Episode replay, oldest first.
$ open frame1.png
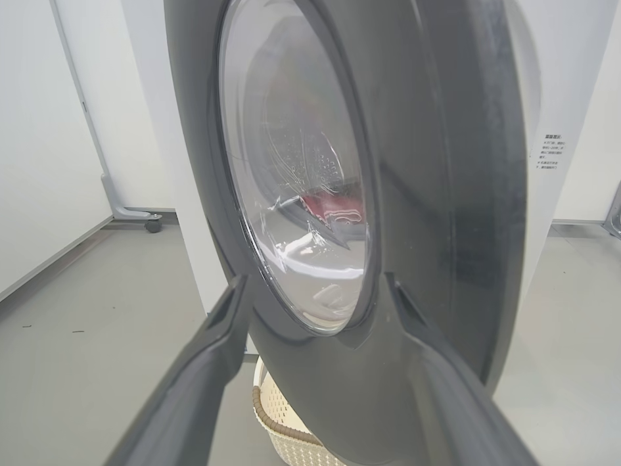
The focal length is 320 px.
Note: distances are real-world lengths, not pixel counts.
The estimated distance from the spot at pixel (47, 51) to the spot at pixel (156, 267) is 70.9 cm.
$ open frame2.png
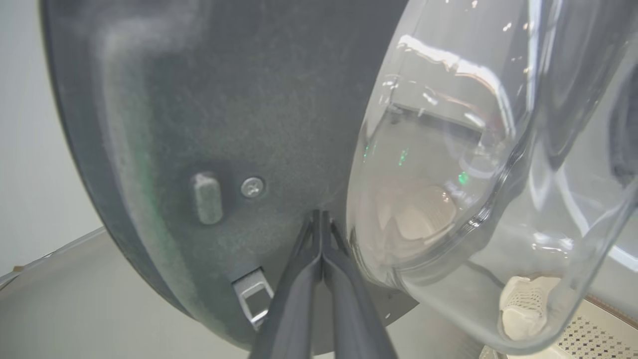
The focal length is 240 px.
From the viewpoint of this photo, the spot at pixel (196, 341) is 46.7 cm away.
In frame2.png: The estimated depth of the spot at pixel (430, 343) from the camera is 46.0 cm.
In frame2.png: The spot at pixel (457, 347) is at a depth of 45.4 cm.
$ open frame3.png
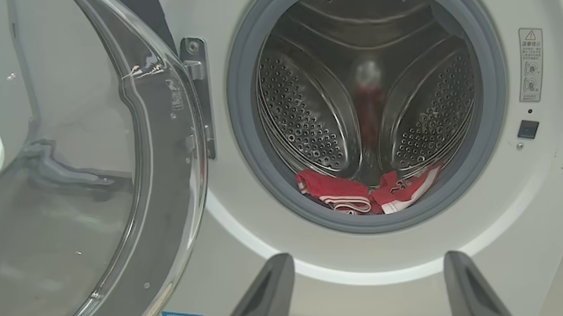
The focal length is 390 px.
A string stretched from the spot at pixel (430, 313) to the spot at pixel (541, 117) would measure 31.2 cm.
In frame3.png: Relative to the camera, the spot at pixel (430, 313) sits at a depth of 51.7 cm.
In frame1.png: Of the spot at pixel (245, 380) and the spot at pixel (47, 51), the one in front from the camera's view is the spot at pixel (245, 380).
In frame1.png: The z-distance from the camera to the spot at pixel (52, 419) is 57.4 cm.
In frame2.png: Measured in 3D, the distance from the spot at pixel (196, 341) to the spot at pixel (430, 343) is 45.5 cm.
